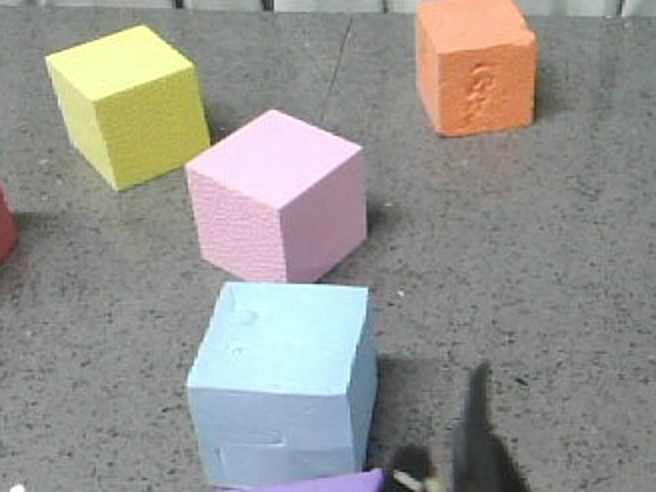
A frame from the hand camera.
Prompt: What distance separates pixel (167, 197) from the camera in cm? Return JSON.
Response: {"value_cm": 56.2}

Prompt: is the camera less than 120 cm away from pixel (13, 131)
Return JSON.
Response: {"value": true}

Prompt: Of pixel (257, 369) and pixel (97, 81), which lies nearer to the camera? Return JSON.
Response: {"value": "pixel (257, 369)"}

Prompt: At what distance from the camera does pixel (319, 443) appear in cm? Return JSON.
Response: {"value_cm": 37.8}

